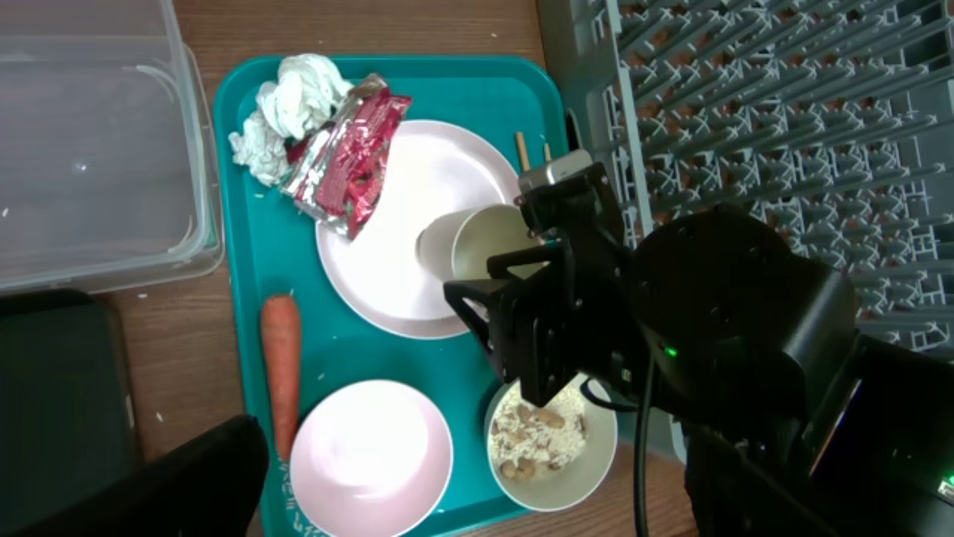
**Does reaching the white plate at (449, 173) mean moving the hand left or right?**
left

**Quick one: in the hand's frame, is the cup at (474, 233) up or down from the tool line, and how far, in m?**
down 0.056m

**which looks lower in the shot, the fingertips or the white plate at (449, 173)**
the fingertips

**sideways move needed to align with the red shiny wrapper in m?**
left 0.110m

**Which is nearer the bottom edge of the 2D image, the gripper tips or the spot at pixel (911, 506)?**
the spot at pixel (911, 506)

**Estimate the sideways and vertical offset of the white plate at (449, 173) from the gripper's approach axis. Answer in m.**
left 0.026m, down 0.042m

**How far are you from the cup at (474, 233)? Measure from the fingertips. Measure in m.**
around 0.255m

